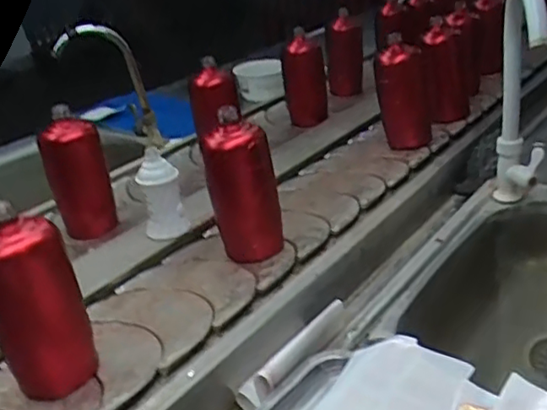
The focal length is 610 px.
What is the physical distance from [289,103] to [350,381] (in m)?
0.887

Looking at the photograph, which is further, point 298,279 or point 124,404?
point 298,279

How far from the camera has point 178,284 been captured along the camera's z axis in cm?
76.6

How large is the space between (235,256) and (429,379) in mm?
358

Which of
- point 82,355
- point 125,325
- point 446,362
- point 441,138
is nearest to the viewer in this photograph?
point 446,362

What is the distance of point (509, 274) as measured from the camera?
855 millimetres

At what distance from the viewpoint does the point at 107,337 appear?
67.2 cm

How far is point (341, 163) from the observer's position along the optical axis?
1.087 meters

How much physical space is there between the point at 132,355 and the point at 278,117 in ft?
2.883

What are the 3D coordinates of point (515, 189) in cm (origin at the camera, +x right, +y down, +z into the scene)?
(34.5, -2.2, 86.3)

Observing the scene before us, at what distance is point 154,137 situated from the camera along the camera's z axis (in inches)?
54.73

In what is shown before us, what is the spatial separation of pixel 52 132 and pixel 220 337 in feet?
1.391

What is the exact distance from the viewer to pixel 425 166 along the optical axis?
3.193 feet

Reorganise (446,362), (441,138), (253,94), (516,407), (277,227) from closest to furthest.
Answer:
(516,407)
(446,362)
(277,227)
(441,138)
(253,94)

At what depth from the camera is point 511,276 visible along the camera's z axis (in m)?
0.854

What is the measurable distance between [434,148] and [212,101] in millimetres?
406

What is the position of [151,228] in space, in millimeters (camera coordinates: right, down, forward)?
(-171, 32, 864)

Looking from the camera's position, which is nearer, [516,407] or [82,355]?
[516,407]

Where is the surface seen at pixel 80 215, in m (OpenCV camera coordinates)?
(-0.289, 0.016, 0.929)

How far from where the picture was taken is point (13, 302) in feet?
1.863

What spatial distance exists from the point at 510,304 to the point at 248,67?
1107 mm

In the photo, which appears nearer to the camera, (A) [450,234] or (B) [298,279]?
(B) [298,279]

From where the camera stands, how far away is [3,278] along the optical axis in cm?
56.0
